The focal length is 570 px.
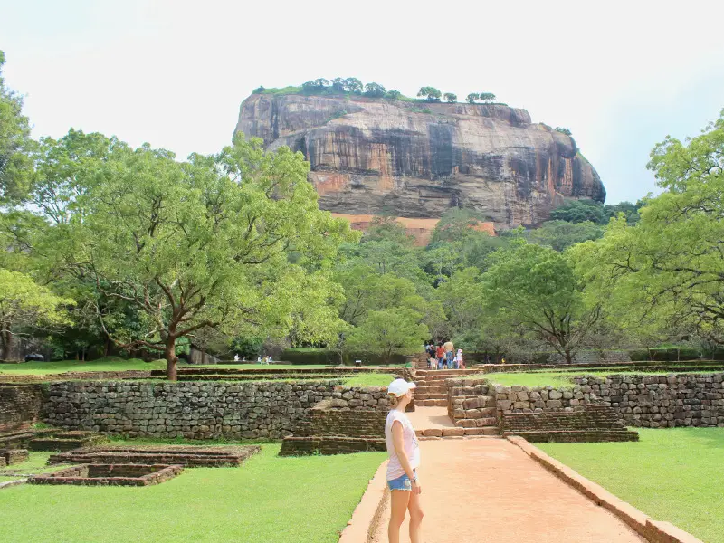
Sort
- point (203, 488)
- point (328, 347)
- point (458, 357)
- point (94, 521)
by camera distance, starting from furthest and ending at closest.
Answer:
point (328, 347)
point (458, 357)
point (203, 488)
point (94, 521)

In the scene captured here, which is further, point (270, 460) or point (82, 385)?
point (82, 385)

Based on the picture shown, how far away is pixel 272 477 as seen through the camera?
29.9 ft

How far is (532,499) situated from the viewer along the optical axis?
259 inches

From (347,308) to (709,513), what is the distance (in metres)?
30.3

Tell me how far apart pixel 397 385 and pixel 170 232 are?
15.1m

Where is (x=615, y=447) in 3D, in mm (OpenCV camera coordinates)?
(4575, 3173, 10145)

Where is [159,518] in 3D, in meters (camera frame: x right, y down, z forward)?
(-2.28, 2.78, 6.49)

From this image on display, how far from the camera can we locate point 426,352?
3456 centimetres

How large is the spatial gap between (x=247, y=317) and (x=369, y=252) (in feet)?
114

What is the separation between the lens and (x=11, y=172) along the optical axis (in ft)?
94.3

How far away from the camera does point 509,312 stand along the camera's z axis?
29178 millimetres

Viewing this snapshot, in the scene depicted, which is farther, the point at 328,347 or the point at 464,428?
the point at 328,347

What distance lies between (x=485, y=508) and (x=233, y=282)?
38.9 ft

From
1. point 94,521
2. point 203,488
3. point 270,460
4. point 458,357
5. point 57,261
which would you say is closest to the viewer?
point 94,521

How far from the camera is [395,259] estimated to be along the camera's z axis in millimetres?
47877

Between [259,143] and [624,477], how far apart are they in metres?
16.8

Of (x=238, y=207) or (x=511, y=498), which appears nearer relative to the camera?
(x=511, y=498)

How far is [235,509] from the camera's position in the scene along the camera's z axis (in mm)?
6769

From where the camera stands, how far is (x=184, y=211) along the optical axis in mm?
16851

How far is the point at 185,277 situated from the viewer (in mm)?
16992

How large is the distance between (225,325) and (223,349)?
20366 millimetres

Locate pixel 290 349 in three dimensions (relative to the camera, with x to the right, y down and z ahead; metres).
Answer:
(-4.72, 5.14, 37.55)
